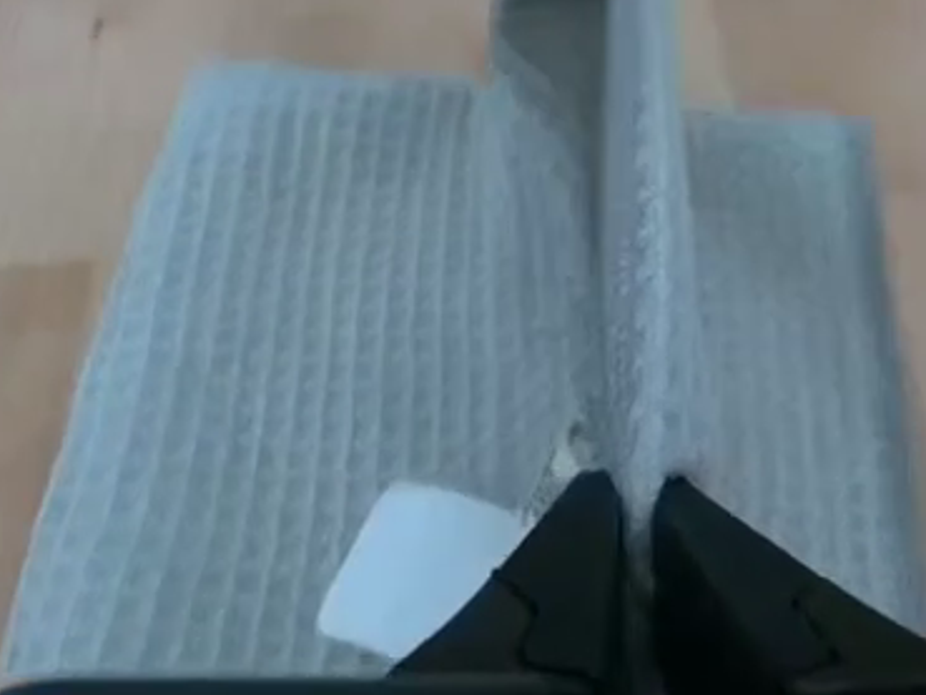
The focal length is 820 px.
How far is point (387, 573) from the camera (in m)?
0.178
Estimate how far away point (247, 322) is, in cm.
20.7
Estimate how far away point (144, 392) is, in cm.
19.7
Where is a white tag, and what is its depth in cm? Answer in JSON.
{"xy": [435, 540], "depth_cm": 18.2}
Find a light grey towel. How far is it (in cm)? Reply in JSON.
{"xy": [452, 267], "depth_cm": 21.5}
